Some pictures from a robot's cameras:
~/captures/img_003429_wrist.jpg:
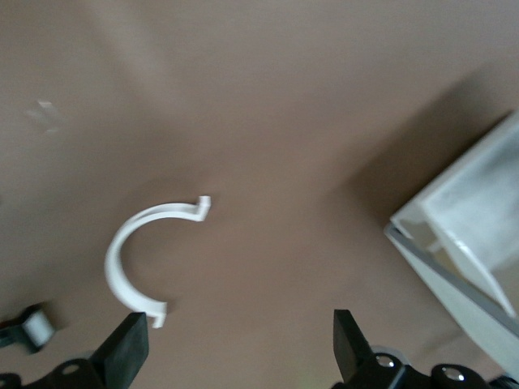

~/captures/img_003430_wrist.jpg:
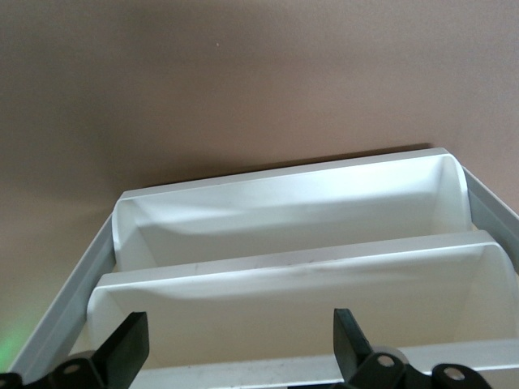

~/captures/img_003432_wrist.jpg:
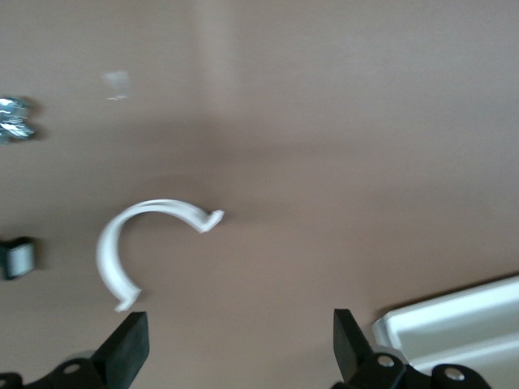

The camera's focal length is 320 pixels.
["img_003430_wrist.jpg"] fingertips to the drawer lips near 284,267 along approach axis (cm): 3
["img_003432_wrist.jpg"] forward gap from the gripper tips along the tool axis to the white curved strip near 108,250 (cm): 25
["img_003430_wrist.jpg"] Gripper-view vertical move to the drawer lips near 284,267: up
